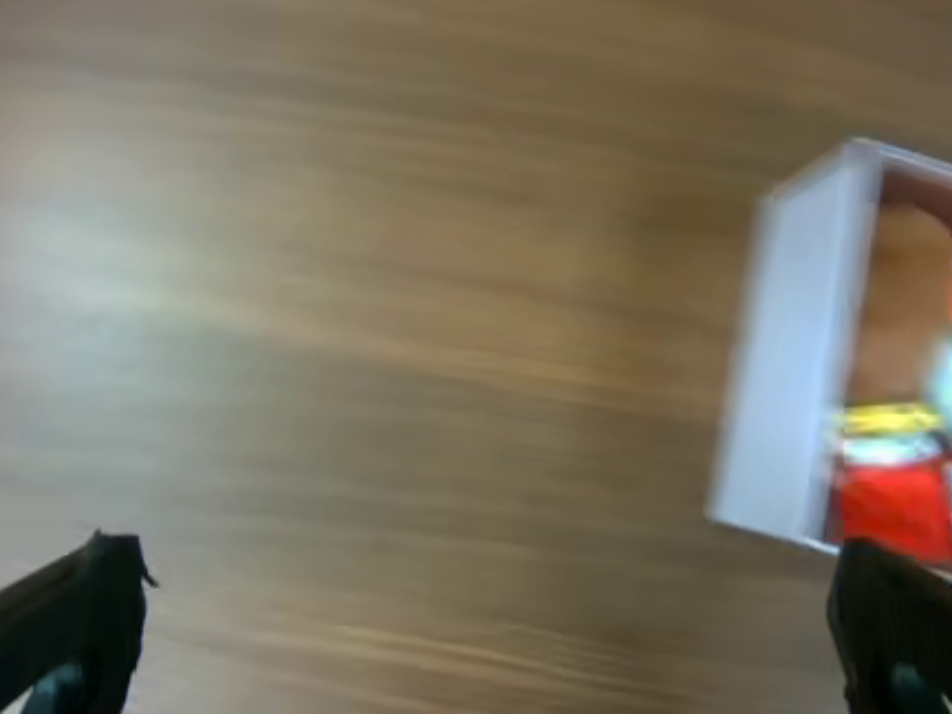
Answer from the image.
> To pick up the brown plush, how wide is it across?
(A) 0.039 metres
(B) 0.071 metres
A
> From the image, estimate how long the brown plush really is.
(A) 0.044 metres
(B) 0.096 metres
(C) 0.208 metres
B
